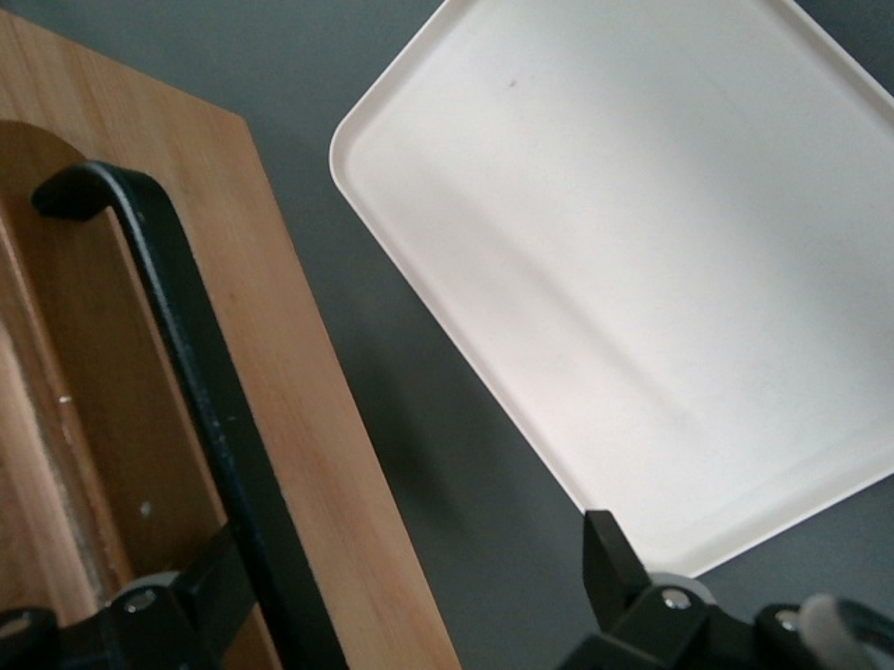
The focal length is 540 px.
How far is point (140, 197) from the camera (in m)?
0.121
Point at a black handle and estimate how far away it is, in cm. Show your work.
Location: (183, 363)
Edges: (80, 163), (333, 628)
Apparent size = √((333 - 80)² + (628 - 163)²) = 529 px
True size ≈ 12.0 cm
Distance = focal length × true size / apparent size = 540 × 12.0 / 529 = 12.2 cm
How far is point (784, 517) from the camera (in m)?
0.315
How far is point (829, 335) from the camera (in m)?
0.300
